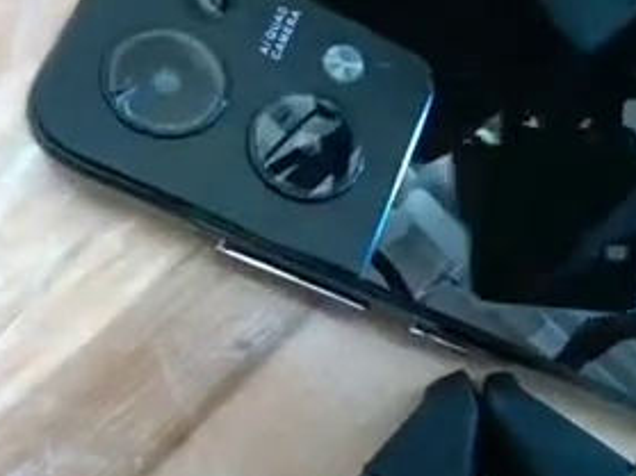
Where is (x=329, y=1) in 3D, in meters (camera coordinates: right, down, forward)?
(0.002, -0.033, 0.105)

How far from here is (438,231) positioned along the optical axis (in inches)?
3.89

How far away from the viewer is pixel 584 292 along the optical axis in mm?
100

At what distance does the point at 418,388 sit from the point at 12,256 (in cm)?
5.2

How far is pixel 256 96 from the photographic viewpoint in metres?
0.098

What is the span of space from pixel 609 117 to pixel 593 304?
3.0 centimetres

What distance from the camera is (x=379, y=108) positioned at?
0.333 feet

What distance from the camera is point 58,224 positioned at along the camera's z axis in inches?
3.66

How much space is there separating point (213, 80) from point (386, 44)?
0.081ft

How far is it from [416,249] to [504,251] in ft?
0.043

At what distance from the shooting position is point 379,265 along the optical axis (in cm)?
9.5

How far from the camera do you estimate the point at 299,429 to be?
92 millimetres

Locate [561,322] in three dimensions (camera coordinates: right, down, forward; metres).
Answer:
(0.034, 0.012, 0.099)

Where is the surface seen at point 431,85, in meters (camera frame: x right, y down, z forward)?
(0.016, -0.021, 0.104)

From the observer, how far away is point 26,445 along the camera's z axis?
86mm

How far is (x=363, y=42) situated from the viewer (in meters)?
0.104
